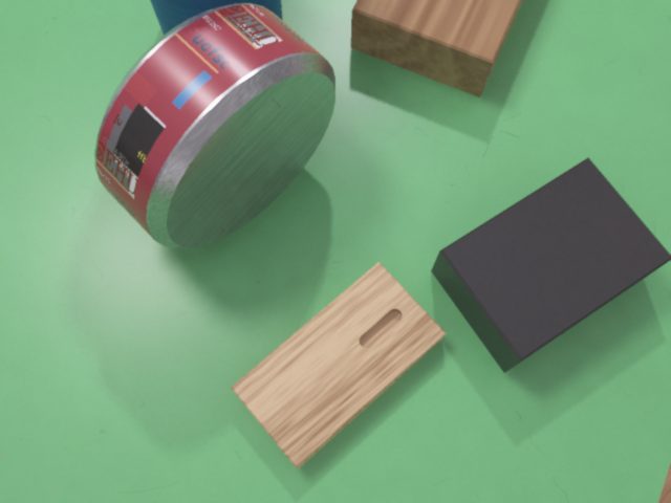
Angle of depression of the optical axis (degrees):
71 deg
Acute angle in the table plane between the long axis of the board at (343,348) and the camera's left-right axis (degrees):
41 deg
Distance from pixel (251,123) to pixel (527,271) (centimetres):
10.8 centimetres
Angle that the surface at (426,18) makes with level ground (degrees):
0 deg
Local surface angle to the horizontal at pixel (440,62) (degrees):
90 deg
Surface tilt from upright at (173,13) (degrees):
0 deg
